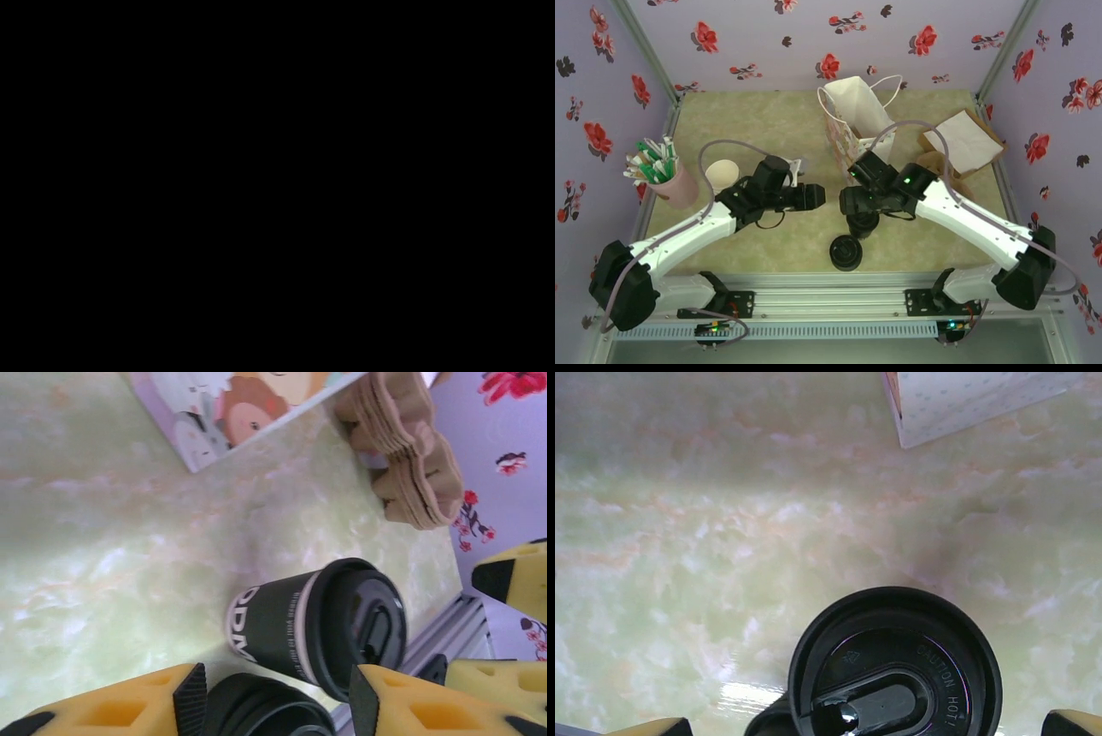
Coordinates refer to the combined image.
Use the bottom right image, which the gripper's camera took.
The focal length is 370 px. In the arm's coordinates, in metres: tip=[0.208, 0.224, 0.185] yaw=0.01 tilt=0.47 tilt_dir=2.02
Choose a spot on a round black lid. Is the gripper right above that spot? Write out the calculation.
Round black lid: pixel (896, 686)
Going straight down, the gripper lands at: (893, 681)
Gap right in the image ≈ 0.001 m
Gap up in the image ≈ -0.002 m
Image right, in the arm's axes = (cos(yaw), sin(yaw)) = (cos(0.01), sin(0.01)) = (1.000, 0.010)
Image up, in the arm's axes = (-sin(yaw), cos(yaw)) = (-0.010, 1.000)
Move = gap right × image right + gap up × image up = 0.001 × (1.000, 0.010) + (-0.002) × (-0.010, 1.000) = (0.001, -0.002) m
Target = tip + move = (0.208, 0.224) + (0.001, -0.002) = (0.209, 0.222) m
Distance to move = √(0.001² + (-0.002)²) = 0.002 m
Lined up (within 0.02 m)? 0.002 < 0.02, so yes
